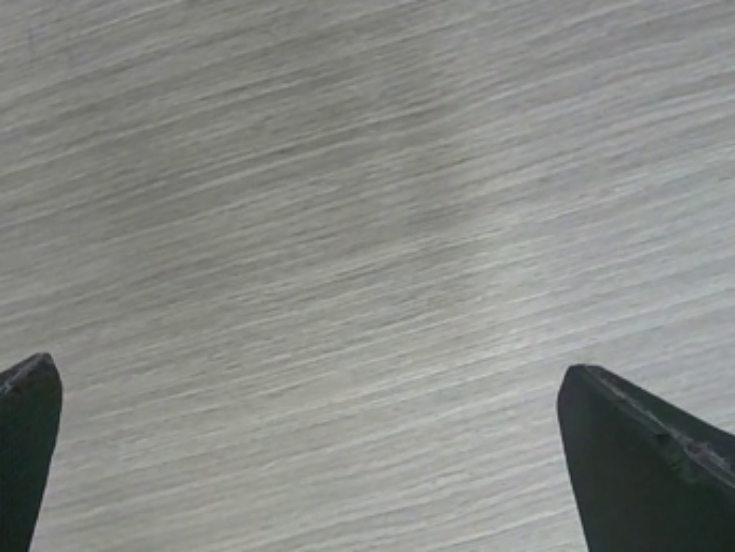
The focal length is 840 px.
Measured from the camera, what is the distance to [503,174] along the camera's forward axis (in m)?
0.31

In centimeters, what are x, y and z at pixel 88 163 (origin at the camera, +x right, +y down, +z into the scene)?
(-10.7, -4.3, 31.6)

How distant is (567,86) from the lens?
0.31 metres

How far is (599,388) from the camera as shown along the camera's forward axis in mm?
132

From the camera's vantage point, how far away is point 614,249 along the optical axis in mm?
316

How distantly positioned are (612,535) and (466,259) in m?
0.20

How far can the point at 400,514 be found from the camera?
1.089 ft

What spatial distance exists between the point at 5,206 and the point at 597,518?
26.5cm

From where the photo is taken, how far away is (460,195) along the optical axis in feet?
1.03

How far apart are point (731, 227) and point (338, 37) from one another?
0.16 m

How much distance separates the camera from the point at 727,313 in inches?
12.53

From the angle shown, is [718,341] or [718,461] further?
[718,341]

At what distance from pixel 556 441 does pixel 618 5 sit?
0.537ft

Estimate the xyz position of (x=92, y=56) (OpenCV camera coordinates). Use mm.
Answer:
(-104, -83, 311)

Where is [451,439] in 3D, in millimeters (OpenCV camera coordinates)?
(32, 63, 327)

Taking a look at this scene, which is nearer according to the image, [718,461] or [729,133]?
[718,461]

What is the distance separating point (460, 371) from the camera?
1.062 ft

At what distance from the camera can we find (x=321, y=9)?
0.31 m

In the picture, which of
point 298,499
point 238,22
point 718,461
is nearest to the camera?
point 718,461

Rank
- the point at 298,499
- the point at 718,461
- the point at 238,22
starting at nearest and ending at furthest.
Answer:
the point at 718,461
the point at 238,22
the point at 298,499

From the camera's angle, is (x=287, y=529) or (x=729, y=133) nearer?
(x=729, y=133)

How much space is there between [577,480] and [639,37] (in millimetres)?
212

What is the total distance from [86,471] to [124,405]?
0.03 meters
